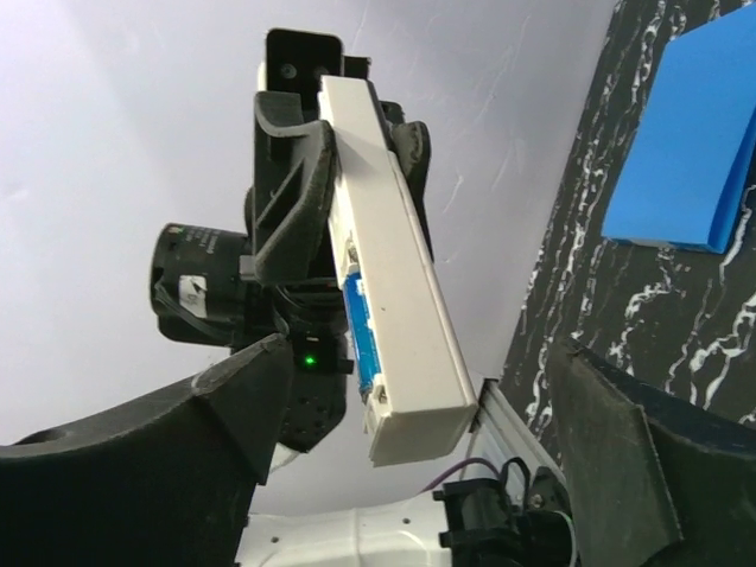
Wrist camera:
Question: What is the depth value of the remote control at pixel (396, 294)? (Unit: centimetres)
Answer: 13.6 cm.

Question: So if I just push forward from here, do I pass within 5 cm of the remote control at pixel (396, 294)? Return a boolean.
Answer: True

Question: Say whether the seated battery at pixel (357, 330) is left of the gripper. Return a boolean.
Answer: True

